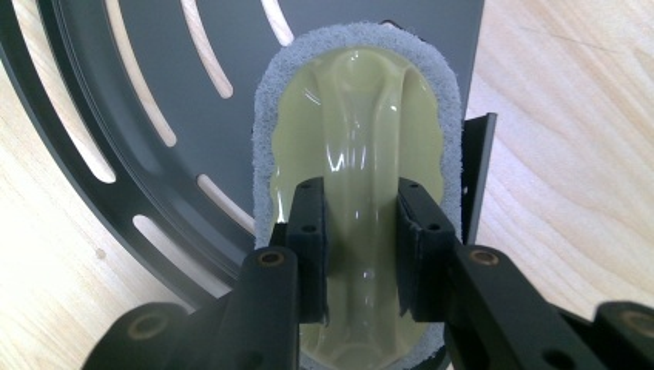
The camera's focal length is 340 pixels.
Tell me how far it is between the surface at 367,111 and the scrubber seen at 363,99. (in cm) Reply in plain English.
The actual distance between the surface at 367,111 and the scrubber seen at 363,99 is close to 0.4 centimeters.
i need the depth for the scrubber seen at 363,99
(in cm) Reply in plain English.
In camera coordinates, the scrubber seen at 363,99 has a depth of 8.9 centimeters.
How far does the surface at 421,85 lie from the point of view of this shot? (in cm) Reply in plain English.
The surface at 421,85 sits 10.1 centimeters from the camera.
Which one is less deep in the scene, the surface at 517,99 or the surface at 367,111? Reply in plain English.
Between the surface at 367,111 and the surface at 517,99, the nearer to the camera turns out to be the surface at 367,111.
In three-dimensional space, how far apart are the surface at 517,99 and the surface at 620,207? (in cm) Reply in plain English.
A straight line from the surface at 517,99 to the surface at 620,207 would be 7.4 centimeters long.
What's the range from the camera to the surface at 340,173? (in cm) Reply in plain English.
The surface at 340,173 is at a depth of 8.9 centimeters.
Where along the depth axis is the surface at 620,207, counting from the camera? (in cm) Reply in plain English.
The camera is separated from the surface at 620,207 by 16.2 centimeters.
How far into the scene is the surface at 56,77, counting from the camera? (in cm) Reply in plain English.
From where the picture was taken, the surface at 56,77 is about 18.1 centimeters away.
